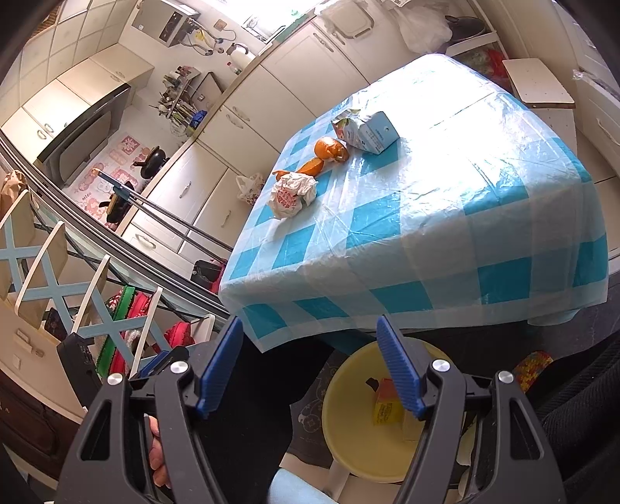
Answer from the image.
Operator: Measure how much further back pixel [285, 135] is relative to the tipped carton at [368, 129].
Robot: 107.3 cm
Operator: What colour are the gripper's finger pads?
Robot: Blue
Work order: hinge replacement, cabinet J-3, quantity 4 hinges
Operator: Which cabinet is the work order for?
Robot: The work order is for cabinet J-3.
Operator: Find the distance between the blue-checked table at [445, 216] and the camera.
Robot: 15.9 cm
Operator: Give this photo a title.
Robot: A gripper's view of a cluttered kitchen.
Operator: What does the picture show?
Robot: A tilted wide-angle view of a kitchen, with a gripper in front of a covered table holding a few small items.
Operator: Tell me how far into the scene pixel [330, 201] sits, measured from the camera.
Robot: 29.3 cm
